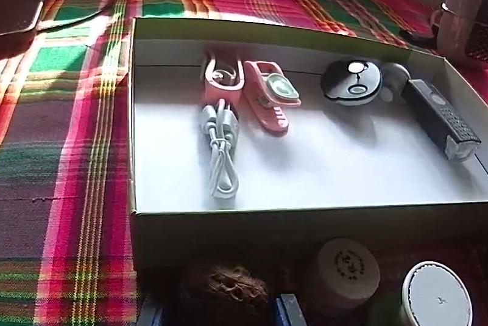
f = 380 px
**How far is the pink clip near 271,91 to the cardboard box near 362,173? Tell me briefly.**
About 0.066 m, straight-line.

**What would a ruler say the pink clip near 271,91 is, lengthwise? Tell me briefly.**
Somewhere around 0.042 m.

